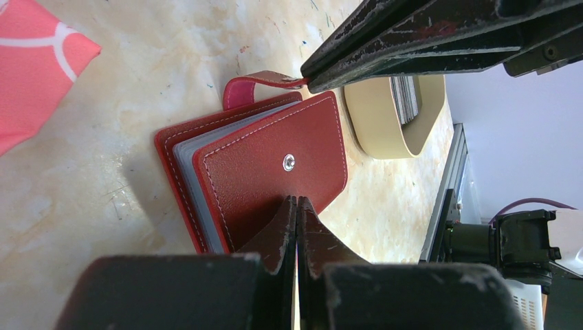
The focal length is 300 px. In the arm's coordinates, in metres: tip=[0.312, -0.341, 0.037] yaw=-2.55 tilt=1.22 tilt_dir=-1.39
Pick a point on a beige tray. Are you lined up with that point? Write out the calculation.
Beige tray: at (389, 142)
Spot straight below the gripper: (258, 204)
Error right in the picture ≈ 0.115 m
Error up in the picture ≈ 0.053 m
Picture right, in the arm's axes = (cos(yaw), sin(yaw)) = (cos(-2.55), sin(-2.55)) = (-0.830, -0.558)
Picture up, in the arm's axes = (-sin(yaw), cos(yaw)) = (0.558, -0.830)
Move = error right * picture right + error up * picture up = 0.115 * (-0.830, -0.558) + 0.053 * (0.558, -0.830) = (-0.066, -0.108) m
New position = tip + move = (0.312, -0.341) + (-0.066, -0.108) = (0.246, -0.449) m
Distance to move = sqrt((-0.066)^2 + (-0.108)^2) = 0.127 m
Lined up (within 0.02 m)? 0.127 >= 0.02, so no
